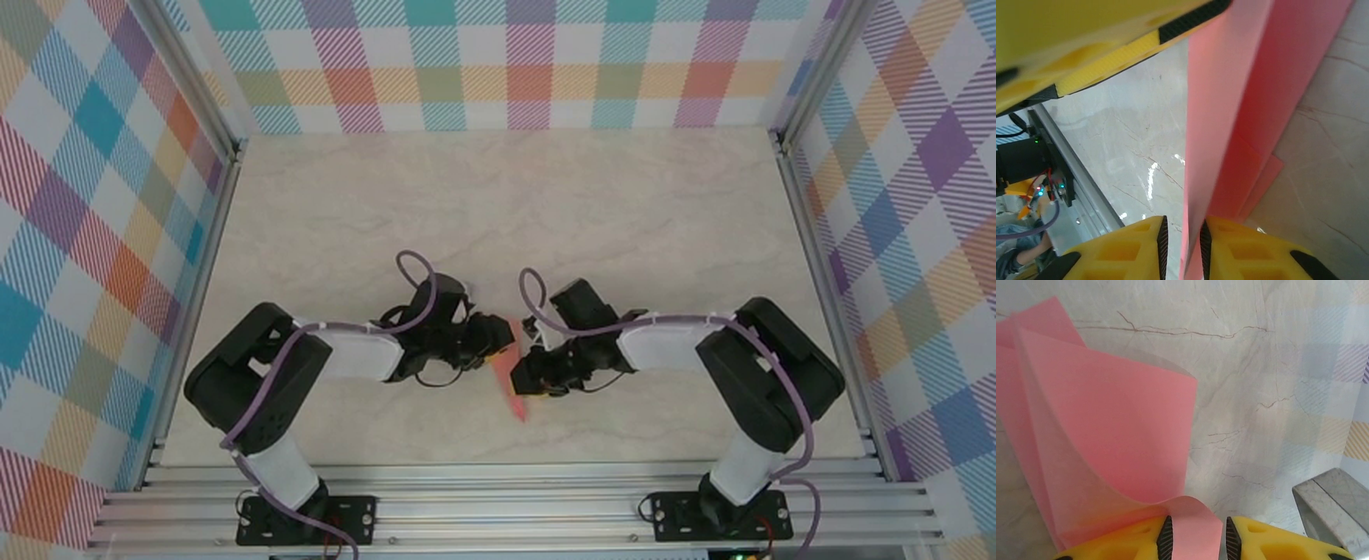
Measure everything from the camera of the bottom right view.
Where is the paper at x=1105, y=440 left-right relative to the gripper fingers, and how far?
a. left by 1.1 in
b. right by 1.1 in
a
